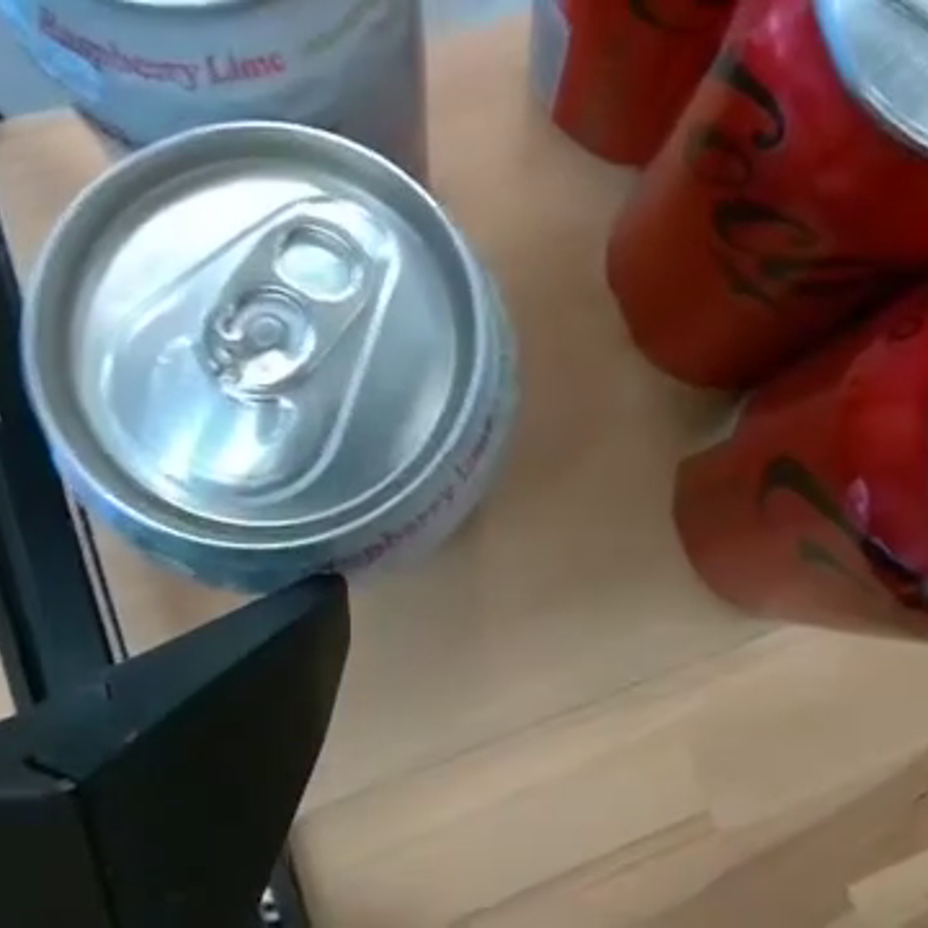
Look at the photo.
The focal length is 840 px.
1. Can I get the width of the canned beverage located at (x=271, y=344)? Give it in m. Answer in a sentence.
The estimated width of the canned beverage located at (x=271, y=344) is 0.06 metres.
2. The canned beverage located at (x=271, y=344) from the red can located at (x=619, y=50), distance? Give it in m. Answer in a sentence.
The segment joining the canned beverage located at (x=271, y=344) and the red can located at (x=619, y=50) has a length of 0.13 metres.
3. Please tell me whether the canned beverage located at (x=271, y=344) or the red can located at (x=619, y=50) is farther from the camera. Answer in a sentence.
Between the canned beverage located at (x=271, y=344) and the red can located at (x=619, y=50), the object deeper in the scene is the red can.
